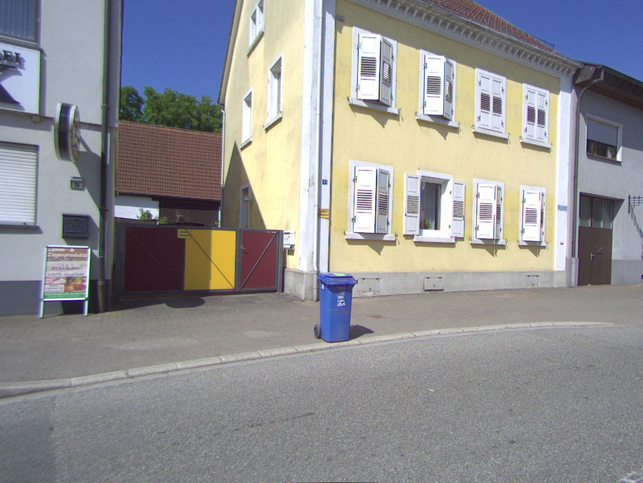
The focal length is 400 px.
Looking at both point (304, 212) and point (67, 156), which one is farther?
point (304, 212)

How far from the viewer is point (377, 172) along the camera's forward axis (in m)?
9.65

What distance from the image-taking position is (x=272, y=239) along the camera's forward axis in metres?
9.99

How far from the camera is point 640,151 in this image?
1523 centimetres

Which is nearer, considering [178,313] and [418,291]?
[178,313]

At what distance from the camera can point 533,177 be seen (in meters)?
12.5

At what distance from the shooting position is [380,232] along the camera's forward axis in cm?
991

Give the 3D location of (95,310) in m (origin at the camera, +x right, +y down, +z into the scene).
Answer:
(-3.87, 1.13, 7.01)

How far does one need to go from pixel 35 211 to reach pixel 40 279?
1069mm

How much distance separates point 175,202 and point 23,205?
2140cm

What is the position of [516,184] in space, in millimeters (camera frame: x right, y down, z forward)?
(6127, -1720, 12130)

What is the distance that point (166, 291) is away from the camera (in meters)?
8.85

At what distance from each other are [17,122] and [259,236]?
496 cm

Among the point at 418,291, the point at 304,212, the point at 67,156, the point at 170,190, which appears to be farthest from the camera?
the point at 170,190

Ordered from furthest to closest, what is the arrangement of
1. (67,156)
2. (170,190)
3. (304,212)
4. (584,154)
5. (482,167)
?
(170,190) → (584,154) → (482,167) → (304,212) → (67,156)

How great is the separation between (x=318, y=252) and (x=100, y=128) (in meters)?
4.77

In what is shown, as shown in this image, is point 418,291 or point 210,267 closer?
point 210,267

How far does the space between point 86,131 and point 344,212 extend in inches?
209

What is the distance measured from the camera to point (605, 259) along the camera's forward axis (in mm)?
14824

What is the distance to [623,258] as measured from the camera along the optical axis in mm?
14583

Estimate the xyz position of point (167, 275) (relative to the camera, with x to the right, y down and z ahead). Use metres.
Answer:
(-3.36, 0.72, 8.85)

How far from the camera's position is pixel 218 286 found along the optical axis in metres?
9.40

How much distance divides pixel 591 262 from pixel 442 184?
788 cm
